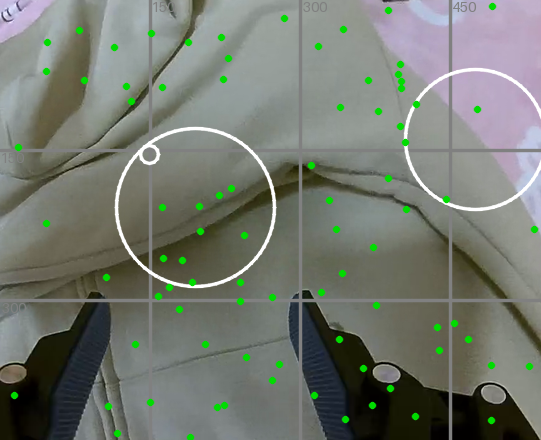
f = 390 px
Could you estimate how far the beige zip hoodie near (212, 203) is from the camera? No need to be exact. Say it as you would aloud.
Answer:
nineteen centimetres
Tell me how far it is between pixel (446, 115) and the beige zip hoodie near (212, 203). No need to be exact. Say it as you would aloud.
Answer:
thirteen centimetres
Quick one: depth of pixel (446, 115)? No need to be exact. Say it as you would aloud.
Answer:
nineteen centimetres
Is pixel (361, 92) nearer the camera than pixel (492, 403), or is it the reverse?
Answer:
pixel (492, 403)
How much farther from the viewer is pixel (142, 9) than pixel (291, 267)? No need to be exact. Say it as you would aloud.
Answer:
three centimetres
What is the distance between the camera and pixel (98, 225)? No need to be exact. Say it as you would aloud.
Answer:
twenty-one centimetres
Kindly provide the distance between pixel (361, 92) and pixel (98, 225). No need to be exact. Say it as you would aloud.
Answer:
sixteen centimetres
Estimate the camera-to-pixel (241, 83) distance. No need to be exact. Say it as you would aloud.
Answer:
twenty centimetres
